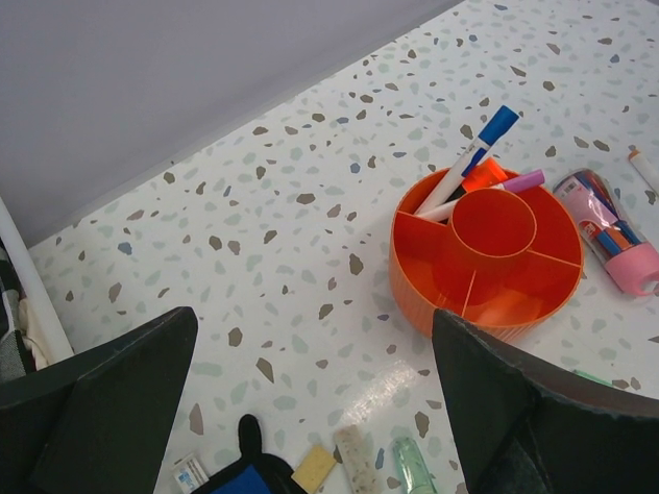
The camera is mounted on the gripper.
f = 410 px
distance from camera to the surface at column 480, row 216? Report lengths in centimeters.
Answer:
33.3 centimeters
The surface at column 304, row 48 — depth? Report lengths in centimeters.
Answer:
56.1 centimeters
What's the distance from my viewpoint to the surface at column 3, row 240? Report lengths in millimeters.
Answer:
342 millimeters
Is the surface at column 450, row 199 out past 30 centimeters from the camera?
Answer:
yes
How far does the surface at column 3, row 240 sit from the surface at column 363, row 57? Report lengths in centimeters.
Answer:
48.3 centimeters
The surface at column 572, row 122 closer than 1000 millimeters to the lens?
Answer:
yes
